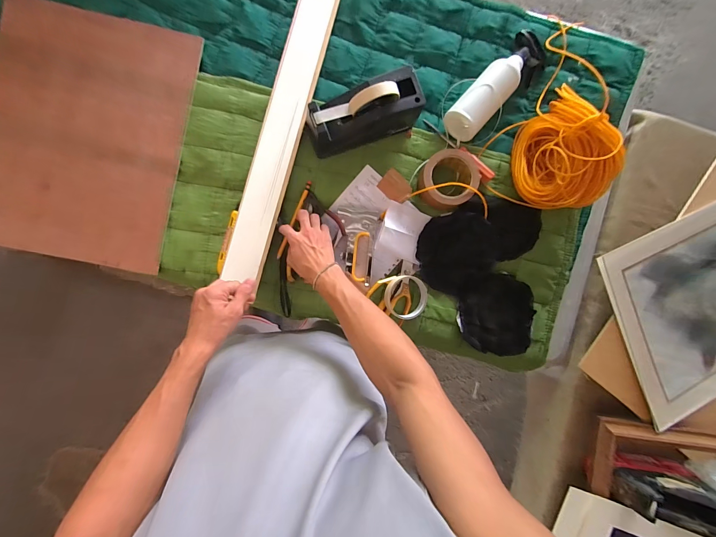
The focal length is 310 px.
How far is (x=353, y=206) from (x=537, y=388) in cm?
61.1

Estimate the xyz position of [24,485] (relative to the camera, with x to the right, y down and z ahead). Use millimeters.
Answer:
(-1602, 1046, 1482)

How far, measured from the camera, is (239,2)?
591 mm

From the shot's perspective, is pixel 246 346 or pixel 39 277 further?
pixel 39 277

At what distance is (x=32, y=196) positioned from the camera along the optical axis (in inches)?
22.44

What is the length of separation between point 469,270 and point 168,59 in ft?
2.320

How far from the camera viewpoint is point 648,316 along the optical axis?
0.580 m

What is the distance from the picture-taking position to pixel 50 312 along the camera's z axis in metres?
1.460

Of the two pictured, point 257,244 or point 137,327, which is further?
point 137,327

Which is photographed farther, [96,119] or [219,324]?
[96,119]

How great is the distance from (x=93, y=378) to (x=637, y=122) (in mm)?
2382

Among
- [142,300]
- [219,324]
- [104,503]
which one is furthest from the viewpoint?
[142,300]

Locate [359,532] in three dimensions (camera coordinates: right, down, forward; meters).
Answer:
(0.001, 0.180, 0.210)

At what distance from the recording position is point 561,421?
2.152ft

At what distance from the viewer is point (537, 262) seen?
0.626 meters

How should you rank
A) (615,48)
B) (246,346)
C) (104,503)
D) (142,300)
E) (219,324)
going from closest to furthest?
(104,503) → (219,324) → (246,346) → (615,48) → (142,300)

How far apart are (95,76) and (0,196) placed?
28.0 centimetres

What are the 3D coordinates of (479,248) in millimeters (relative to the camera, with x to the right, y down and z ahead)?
(243, -39, 616)

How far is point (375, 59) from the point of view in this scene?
616mm

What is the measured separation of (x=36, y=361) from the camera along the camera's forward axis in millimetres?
1483

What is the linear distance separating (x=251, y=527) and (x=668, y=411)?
2.535 feet

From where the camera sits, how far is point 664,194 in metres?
0.644

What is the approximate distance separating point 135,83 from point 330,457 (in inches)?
28.28
